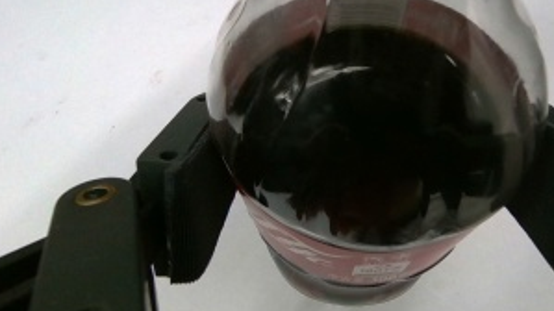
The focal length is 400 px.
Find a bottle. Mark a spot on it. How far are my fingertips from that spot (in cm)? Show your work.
Where the fingertips would meet: at (367, 138), depth ≈ 11.4 cm
Bottle: at (378, 86), depth ≈ 6.2 cm
Forward = object depth - fingertip depth = 6.2 - 11.4 = -5.2 cm
Right of the fingertips ≈ -0.3 cm
Down from the fingertips ≈ -1.1 cm
Total distance = sqrt(forward^2 + right^2 + down^2) = sqrt((-5.2)^2 + (-0.3)^2 + (-1.1)^2) = 5.3 cm
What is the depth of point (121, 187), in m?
0.073
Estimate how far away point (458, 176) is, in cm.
6.9
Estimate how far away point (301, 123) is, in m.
0.066
